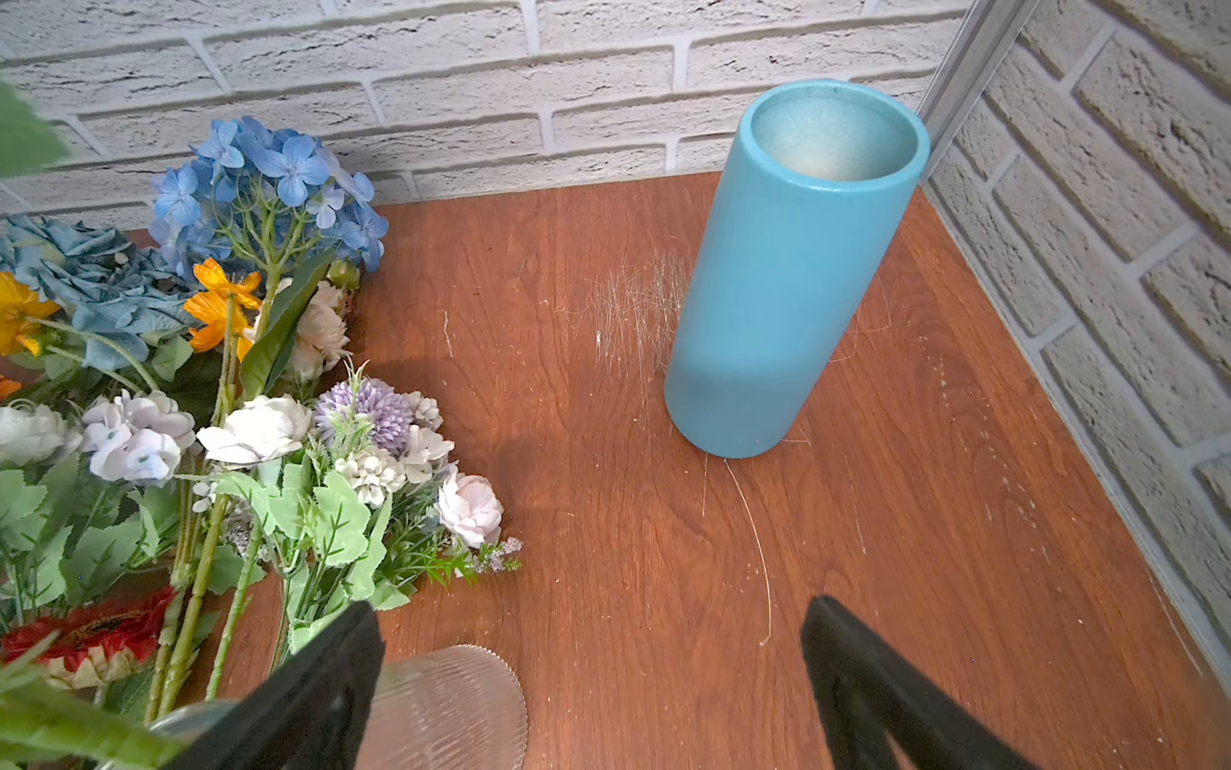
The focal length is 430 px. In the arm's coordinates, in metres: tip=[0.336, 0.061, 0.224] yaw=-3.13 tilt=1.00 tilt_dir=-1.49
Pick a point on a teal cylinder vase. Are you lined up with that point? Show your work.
Teal cylinder vase: at (827, 158)
Spot straight below the gripper: (620, 639)
Error right in the image ≈ 0.113 m
Error up in the image ≈ 0.184 m
Image right, in the arm's axes = (cos(yaw), sin(yaw)) = (cos(-3.13), sin(-3.13)) = (-1.000, -0.012)
Image up, in the arm's axes = (-sin(yaw), cos(yaw)) = (0.012, -1.000)
Move = error right × image right + error up × image up = 0.113 × (-1.000, -0.012) + 0.184 × (0.012, -1.000) = (-0.111, -0.185) m
Target = tip + move = (0.336, 0.061) + (-0.111, -0.185) = (0.225, -0.124) m
Distance to move = √((-0.111)² + (-0.185)²) = 0.216 m
Lined up (within 0.02 m)? 0.216 ≥ 0.02, so no
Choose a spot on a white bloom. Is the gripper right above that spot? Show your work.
White bloom: at (263, 431)
Spot straight below the gripper: (620, 639)
Error right in the image ≈ -0.203 m
Error up in the image ≈ 0.100 m
Image right, in the arm's axes = (cos(yaw), sin(yaw)) = (cos(-3.13), sin(-3.13)) = (-1.000, -0.012)
Image up, in the arm's axes = (-sin(yaw), cos(yaw)) = (0.012, -1.000)
Move = error right × image right + error up × image up = -0.203 × (-1.000, -0.012) + 0.100 × (0.012, -1.000) = (0.204, -0.098) m
Target = tip + move = (0.336, 0.061) + (0.204, -0.098) = (0.540, -0.037) m
Distance to move = √(0.204² + (-0.098)²) = 0.226 m
Lined up (within 0.02 m)? 0.226 ≥ 0.02, so no
